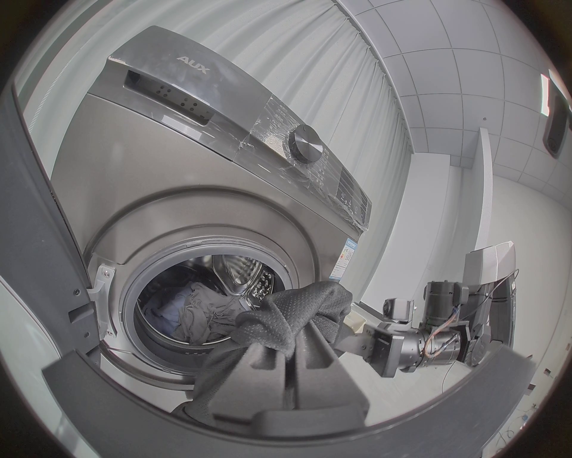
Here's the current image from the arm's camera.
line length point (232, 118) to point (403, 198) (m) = 2.834
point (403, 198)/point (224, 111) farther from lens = point (403, 198)
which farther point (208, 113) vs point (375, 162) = point (375, 162)
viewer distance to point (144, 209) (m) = 0.138
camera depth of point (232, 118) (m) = 0.150
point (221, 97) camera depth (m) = 0.137
